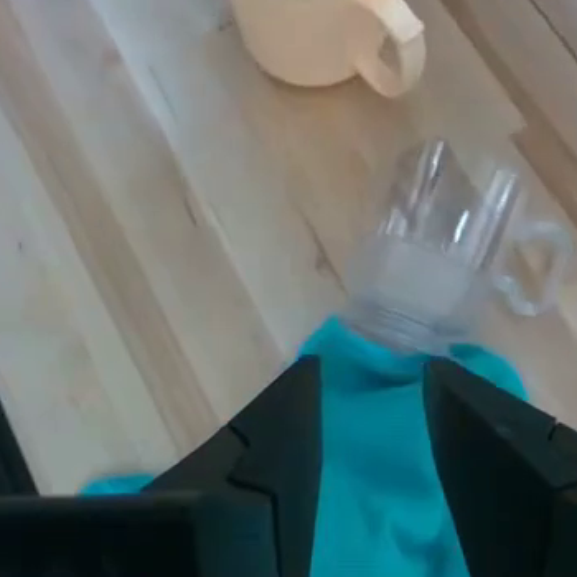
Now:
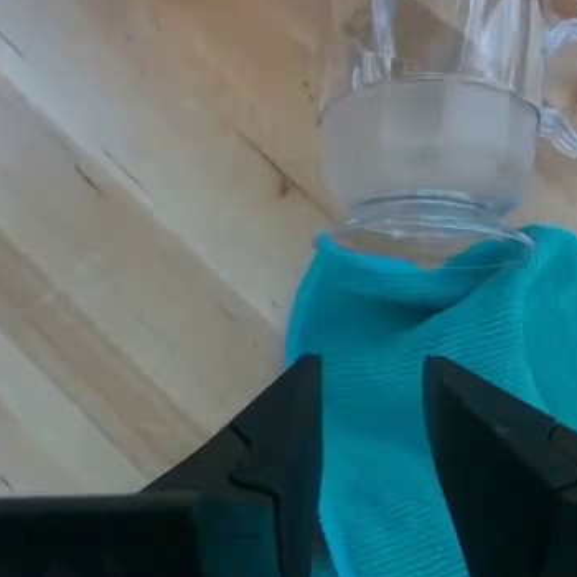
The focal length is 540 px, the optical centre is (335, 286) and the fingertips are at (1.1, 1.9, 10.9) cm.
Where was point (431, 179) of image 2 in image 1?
[409, 306]
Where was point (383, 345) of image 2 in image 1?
[352, 397]
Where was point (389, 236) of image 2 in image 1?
[373, 332]
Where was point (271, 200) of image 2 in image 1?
[311, 271]
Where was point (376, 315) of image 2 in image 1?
[354, 376]
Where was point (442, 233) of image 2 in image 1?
[405, 340]
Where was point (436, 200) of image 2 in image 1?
[408, 320]
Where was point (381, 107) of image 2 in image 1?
[389, 250]
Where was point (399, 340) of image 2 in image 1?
[364, 397]
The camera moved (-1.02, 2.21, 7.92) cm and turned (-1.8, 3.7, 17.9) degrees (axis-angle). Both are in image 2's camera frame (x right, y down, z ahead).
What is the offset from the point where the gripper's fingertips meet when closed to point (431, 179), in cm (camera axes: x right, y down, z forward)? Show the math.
Match in image 1: (409, 306)
Lens distortion: small
With the camera's turn undone = (409, 306) rotated by (1.8, -3.7, -17.9) degrees = (374, 271)
Parallax in y = 271 − 179 = 92 px
Pixels from centre = 271 − 286 = -15 px
Depth = (focal length × move down − pixels from centre × move ahead) ÷ parallax = (540 × 2.21 − (-15) × 7.92) ÷ 92 = (1193.4 − (-118.8)) ÷ 92 = 1312.2 ÷ 92 = 14.3 cm
Right of the camera = (x − centre x) × depth ÷ focal length = (431 − 335) × 14.3 ÷ 540 = 2.5 cm
Down from the camera = (y − centre y) × depth ÷ focal length = (179 − 286) × 14.3 ÷ 540 = -2.8 cm
Offset = (right, down, depth) − fingertips = (2.5, -2.8, 14.3) − (1.1, 1.9, 10.9) = (1.4, -4.7, 3.4) cm
If I closed now, would that point be between the fingertips? no
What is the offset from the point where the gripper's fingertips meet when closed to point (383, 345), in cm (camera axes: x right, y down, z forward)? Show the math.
Match in image 1: (352, 397)
Lens distortion: small
With the camera's turn undone = (352, 397) rotated by (1.8, -3.7, -17.9) degrees = (348, 374)
Parallax in x = 348 − 383 = -35 px
Pixels from centre = 348 − 335 = 13 px
Depth = (focal length × move right − pixels from centre × move ahead) ÷ parallax = (540 × (-1.02) − 13 × 7.92) ÷ (-35) = (-550.8 − 102.96) ÷ (-35) = -653.76 ÷ (-35) = 18.7 cm
Right of the camera = (x − centre x) × depth ÷ focal length = (383 − 335) × 18.7 ÷ 540 = 1.7 cm
Down from the camera = (y − centre y) × depth ÷ focal length = (345 − 286) × 18.7 ÷ 540 = 2.0 cm
Offset = (right, down, depth) − fingertips = (1.7, 2.0, 18.7) − (1.1, 1.9, 10.9) = (0.6, 0.1, 7.8) cm
If I closed now, would that point be between the fingertips? no
